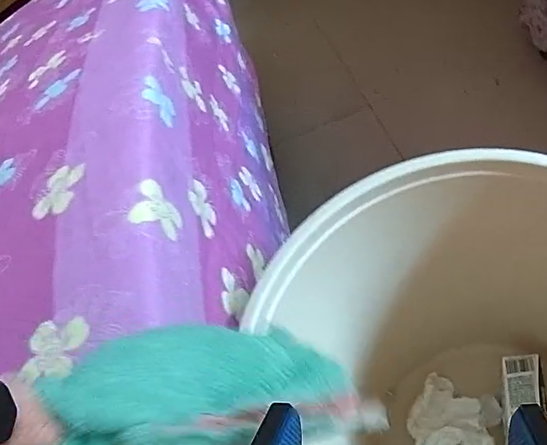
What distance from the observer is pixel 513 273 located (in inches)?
13.06

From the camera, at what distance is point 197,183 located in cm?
32.1

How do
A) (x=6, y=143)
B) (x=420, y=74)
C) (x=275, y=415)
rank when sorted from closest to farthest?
(x=275, y=415)
(x=6, y=143)
(x=420, y=74)

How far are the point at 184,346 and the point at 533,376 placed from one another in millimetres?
345

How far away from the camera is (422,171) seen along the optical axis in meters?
0.287

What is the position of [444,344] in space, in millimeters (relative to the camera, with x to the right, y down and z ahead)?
(158, 114, 431)

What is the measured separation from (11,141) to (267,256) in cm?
23.7

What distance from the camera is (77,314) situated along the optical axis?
205mm

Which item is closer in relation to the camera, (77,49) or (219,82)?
(77,49)

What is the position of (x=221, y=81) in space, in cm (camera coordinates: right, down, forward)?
(-6.0, -14.9, 51.3)

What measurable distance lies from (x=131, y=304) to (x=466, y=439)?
336 millimetres

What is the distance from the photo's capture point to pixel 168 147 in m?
0.291

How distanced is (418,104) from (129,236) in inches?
29.02

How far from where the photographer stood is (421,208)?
0.306 meters

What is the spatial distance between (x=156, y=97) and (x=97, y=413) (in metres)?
0.228

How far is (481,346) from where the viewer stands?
42.2 cm

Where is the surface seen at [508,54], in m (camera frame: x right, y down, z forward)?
(0.439, -0.347, 0.856)

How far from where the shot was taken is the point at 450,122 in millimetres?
796

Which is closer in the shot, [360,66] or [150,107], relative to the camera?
[150,107]

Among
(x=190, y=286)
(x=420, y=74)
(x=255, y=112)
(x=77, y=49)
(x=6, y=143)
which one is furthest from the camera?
(x=420, y=74)

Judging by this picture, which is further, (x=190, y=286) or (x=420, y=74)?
(x=420, y=74)

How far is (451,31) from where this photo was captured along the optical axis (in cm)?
96.0

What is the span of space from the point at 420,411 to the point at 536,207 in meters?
0.236
